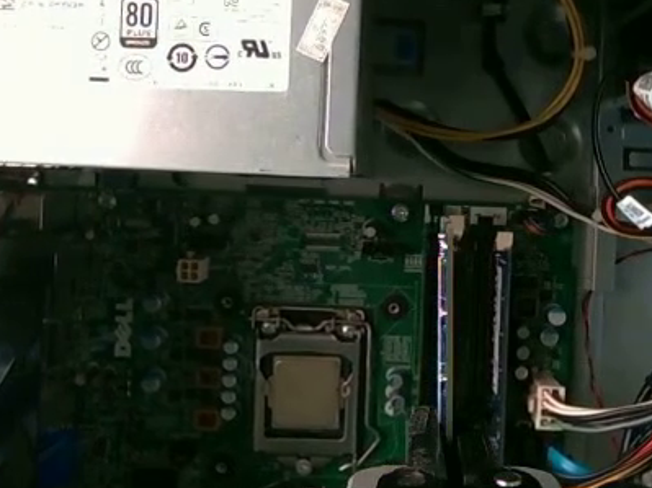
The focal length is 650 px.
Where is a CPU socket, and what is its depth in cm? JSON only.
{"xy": [312, 351], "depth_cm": 28.7}
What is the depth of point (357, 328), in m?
0.291
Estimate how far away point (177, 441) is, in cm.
29.0
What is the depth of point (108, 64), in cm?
15.0
